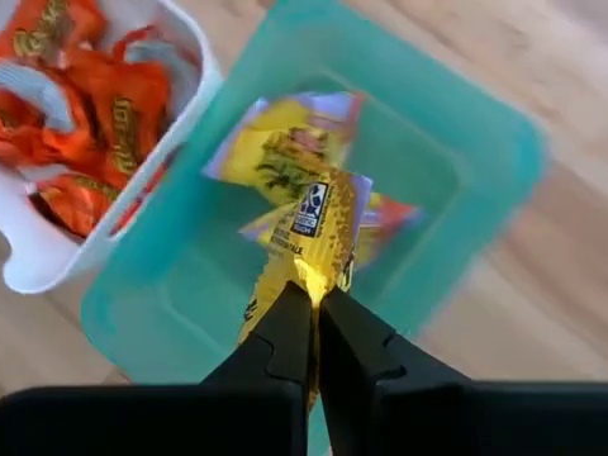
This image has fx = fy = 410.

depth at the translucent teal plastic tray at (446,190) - 9.0 in.
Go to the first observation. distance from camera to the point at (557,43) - 8.7 in.
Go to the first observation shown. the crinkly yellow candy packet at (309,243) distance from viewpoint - 4.0 in.
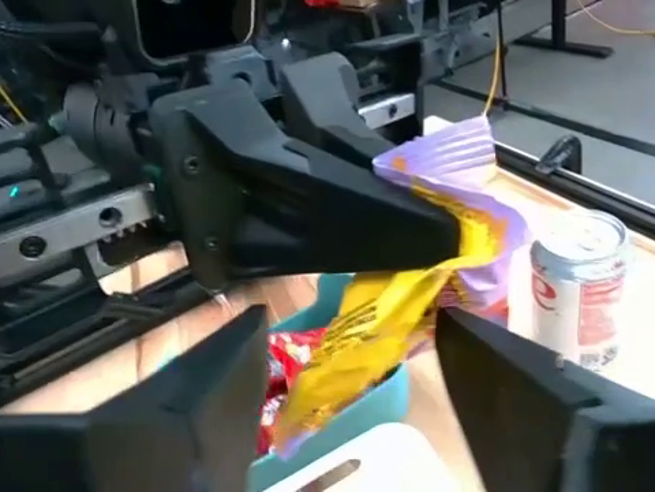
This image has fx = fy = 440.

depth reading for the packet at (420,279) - 3.9 in.
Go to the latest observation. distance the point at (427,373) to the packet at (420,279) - 12.9 in.
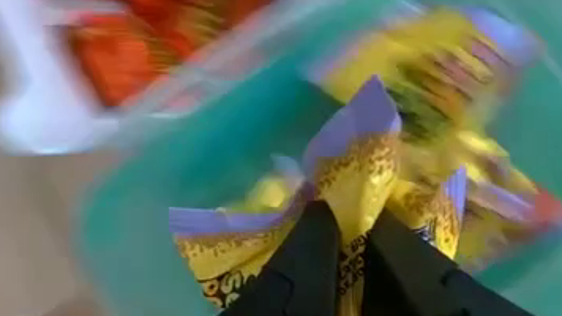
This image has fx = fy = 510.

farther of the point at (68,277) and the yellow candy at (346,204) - The point at (68,277).
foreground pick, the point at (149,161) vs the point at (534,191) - The point at (534,191).
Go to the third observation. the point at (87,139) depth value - 6.1 in.
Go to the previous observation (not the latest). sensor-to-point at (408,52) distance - 7.2 in.
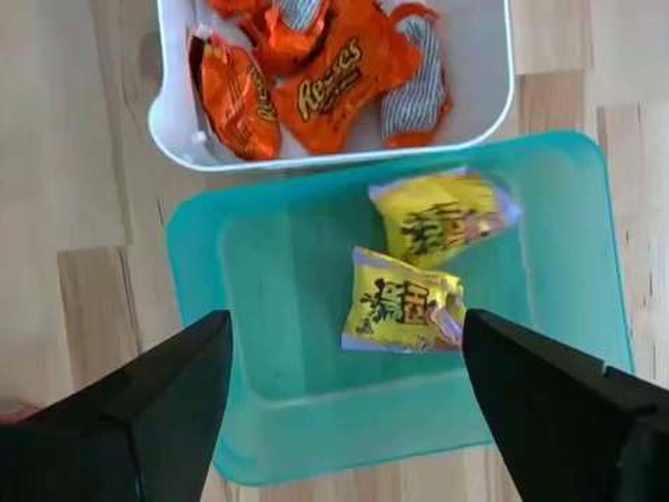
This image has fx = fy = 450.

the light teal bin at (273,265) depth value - 9.9 in.
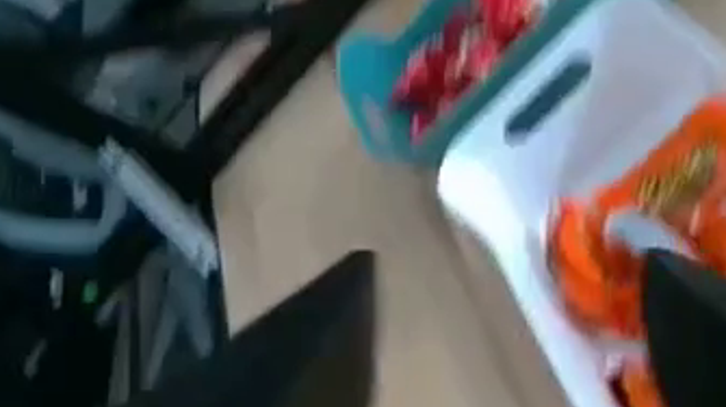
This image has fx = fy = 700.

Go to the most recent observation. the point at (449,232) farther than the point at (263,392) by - 15.3 in.
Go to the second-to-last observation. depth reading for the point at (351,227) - 9.9 in.
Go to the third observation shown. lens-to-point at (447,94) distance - 7.1 in.
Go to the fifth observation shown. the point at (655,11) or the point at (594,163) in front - The point at (655,11).
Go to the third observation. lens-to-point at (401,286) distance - 2.7 in.
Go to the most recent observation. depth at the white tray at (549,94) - 13.6 in.
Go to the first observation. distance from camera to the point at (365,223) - 8.1 in.
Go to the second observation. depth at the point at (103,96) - 6.6 in.
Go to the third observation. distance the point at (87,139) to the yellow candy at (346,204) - 3.5 in.
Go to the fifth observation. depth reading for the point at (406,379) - 17.2 in.
